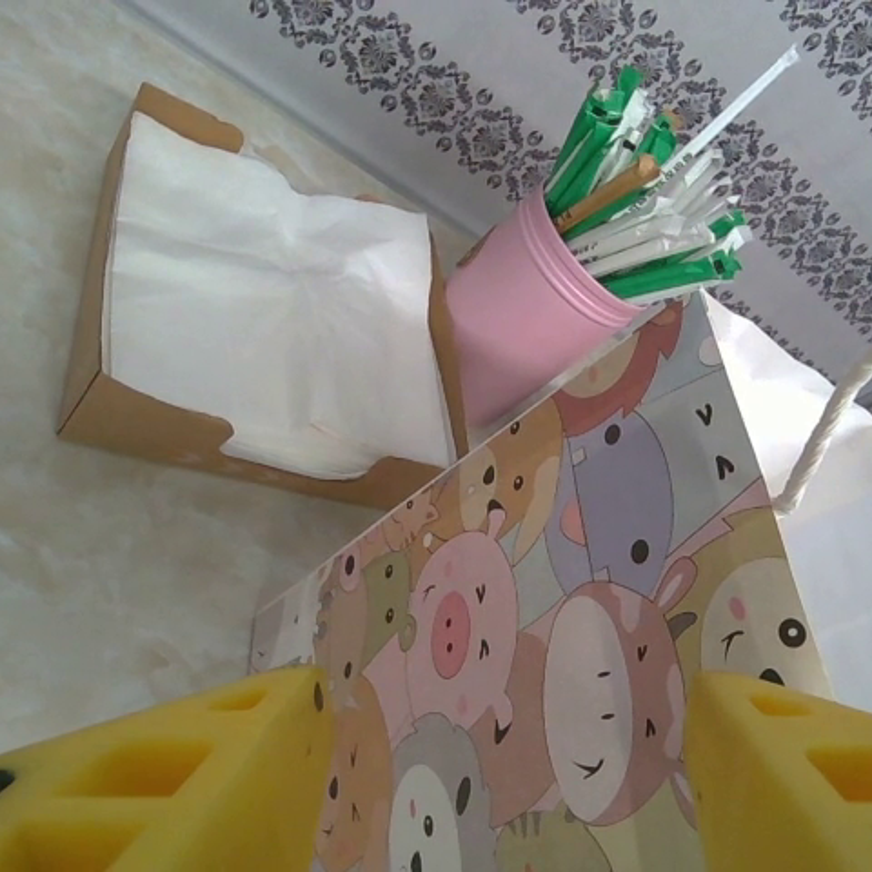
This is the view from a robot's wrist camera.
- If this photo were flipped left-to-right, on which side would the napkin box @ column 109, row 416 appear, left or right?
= right
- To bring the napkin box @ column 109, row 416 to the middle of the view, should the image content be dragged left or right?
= right
